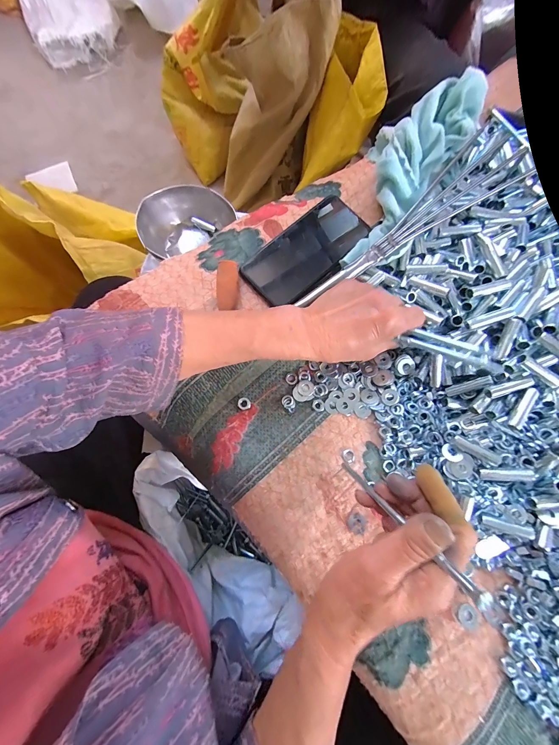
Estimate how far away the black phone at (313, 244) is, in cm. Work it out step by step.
Edge pixels: (257, 294), (356, 214)
Real size parallel to the image plane ≈ 15.5 cm
Apparent size = sqrt((356 - 257)^2 + (294 - 214)^2) = 127 px
Focal length ≈ 290 px
Depth = focal length * real size / apparent size = 290 * 15.5 / 127 = 35.4 cm
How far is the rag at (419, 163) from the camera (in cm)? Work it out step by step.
Edge pixels: (486, 88), (342, 261)
Real size parallel to the image plane ≈ 27.1 cm
Apparent size = sqrt((486 - 342)^2 + (261 - 88)^2) = 225 px
Depth = focal length * real size / apparent size = 290 * 27.1 / 225 = 34.9 cm
